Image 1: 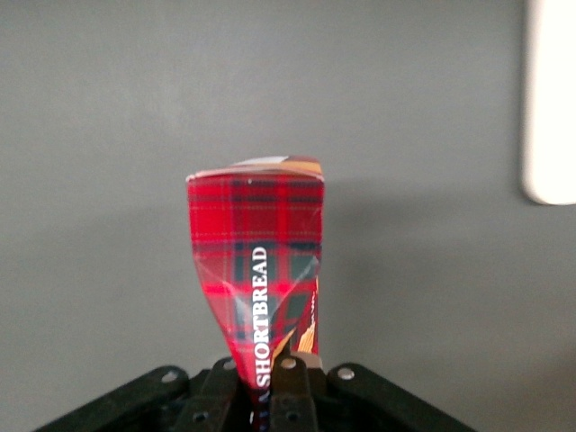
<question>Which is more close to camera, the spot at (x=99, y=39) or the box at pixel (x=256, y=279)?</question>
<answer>the box at pixel (x=256, y=279)</answer>
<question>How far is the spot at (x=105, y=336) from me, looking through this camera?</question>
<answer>15.9 in</answer>
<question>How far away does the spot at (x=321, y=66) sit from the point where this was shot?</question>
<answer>13.7 in</answer>
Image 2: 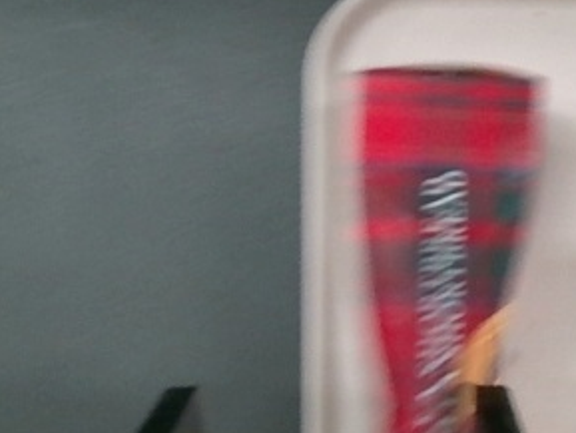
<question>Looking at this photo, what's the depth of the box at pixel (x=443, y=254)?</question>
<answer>6.0 in</answer>
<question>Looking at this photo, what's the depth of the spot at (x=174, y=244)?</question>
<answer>11.0 in</answer>
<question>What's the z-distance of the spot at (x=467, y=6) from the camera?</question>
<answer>10.1 in</answer>
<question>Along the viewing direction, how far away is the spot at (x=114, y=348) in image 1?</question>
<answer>16.1 in</answer>
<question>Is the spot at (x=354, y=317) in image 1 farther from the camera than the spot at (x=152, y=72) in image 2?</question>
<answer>yes</answer>
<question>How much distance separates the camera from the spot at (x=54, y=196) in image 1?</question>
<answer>14.4 in</answer>
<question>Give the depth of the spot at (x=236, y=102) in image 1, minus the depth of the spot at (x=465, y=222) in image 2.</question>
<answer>7.9 in</answer>
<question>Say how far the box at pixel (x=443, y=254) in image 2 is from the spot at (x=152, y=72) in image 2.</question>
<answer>6.1 in</answer>
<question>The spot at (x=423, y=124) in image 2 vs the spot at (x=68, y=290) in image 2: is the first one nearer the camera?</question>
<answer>yes</answer>
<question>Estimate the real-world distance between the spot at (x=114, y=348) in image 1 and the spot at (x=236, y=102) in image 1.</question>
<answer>12.4 in</answer>
